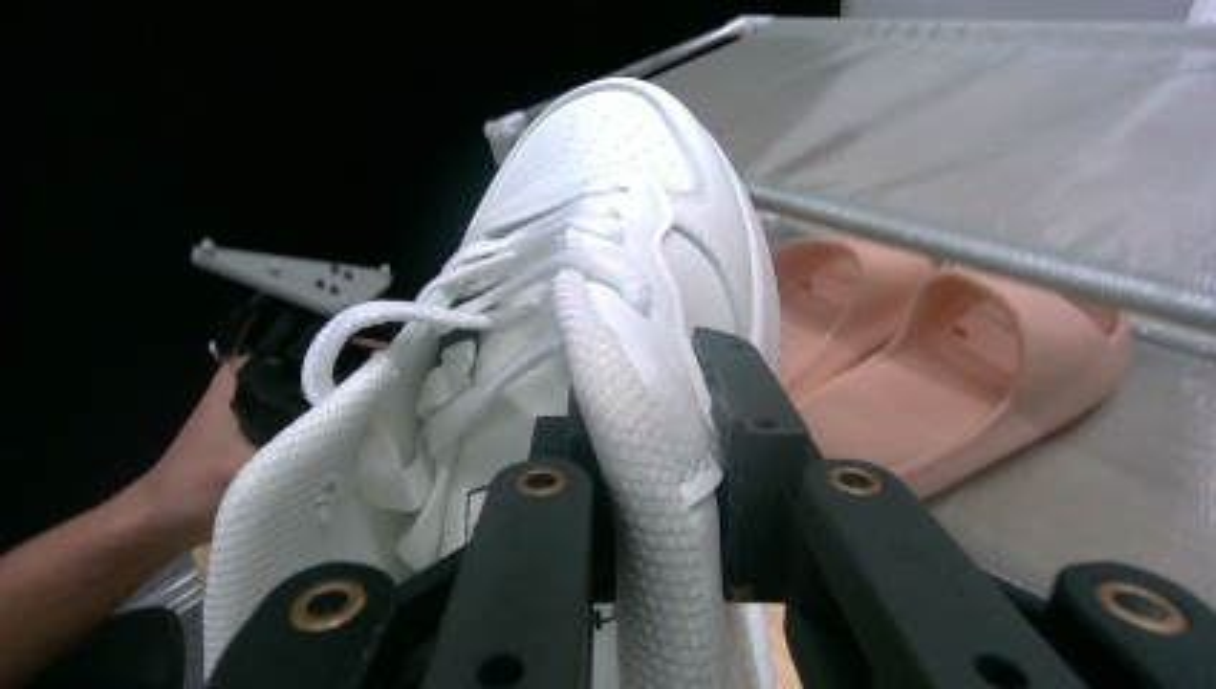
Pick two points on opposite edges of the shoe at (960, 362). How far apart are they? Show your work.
Actual span ≈ 10.9 cm
Opposite edges: (921, 291), (1010, 452)
Span in pixels = √((1010 − 921)² + (452 − 291)²) = 184 px
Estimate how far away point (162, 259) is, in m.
0.745
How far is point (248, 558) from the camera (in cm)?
8.7
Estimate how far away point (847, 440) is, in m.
0.351
